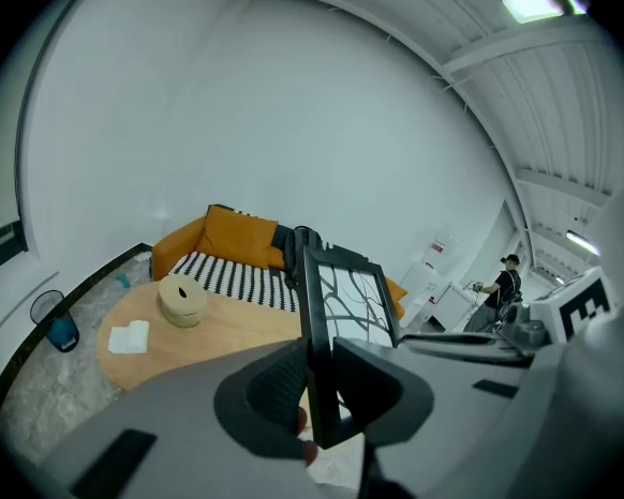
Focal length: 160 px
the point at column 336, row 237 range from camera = 146.1 centimeters
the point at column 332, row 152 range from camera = 118.3 centimeters
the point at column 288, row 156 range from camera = 115.2 centimeters
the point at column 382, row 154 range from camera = 122.8 centimeters
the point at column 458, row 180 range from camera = 138.8 centimeters
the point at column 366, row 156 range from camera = 122.2 centimeters
